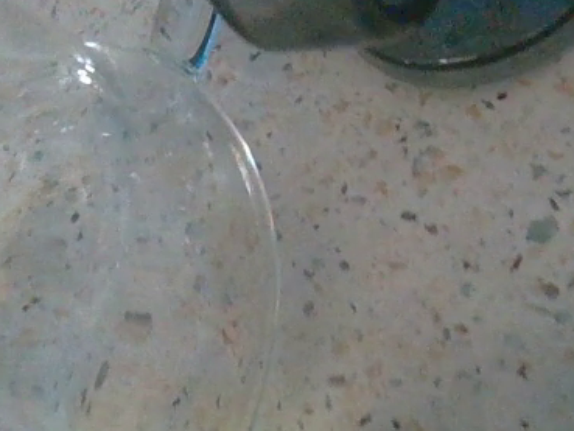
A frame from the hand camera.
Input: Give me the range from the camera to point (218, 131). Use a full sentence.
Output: Seen from the camera, point (218, 131) lies at a depth of 13.1 centimetres.
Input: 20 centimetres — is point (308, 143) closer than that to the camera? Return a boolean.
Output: True
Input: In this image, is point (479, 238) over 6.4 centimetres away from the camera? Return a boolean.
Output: True
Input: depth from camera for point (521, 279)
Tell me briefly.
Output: Along the camera's viewing axis, point (521, 279) is 9.3 centimetres out.
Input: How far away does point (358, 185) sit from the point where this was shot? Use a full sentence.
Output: Relative to the camera, point (358, 185) sits at a depth of 11.2 centimetres.
